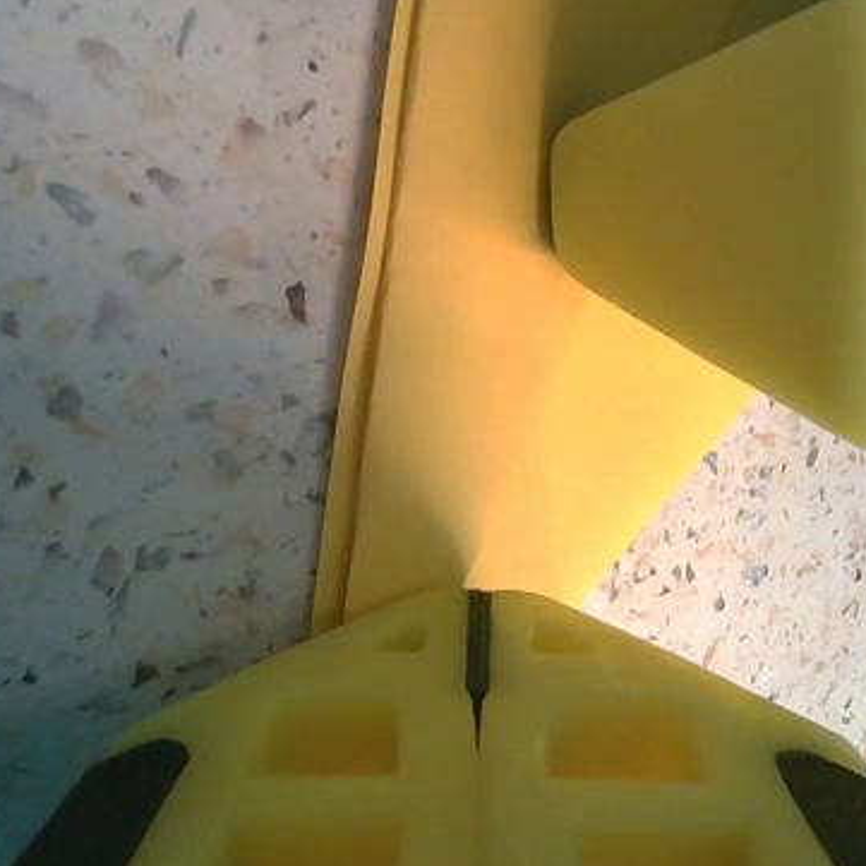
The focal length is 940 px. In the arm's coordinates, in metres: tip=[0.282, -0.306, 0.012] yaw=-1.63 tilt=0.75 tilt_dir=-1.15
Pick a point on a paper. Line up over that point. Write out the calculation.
Paper: at (504, 375)
Spot straight below the gripper: (456, 626)
Error right in the image ~ 0.006 m
Error up in the image ~ 0.025 m
Image right, in the arm's axes = (cos(yaw), sin(yaw)) = (cos(-1.63), sin(-1.63)) = (-0.059, -0.998)
Image up, in the arm's axes = (-sin(yaw), cos(yaw)) = (0.998, -0.059)
Move = error right * image right + error up * image up = 0.006 * (-0.059, -0.998) + 0.025 * (0.998, -0.059) = (0.025, -0.007) m
Target = tip + move = (0.282, -0.306) + (0.025, -0.007) = (0.307, -0.313) m
Length of the move = sqrt(0.025**2 + (-0.007)**2) = 0.026 m
Already lined up (within 0.02 m)? 0.026 >= 0.02, so no
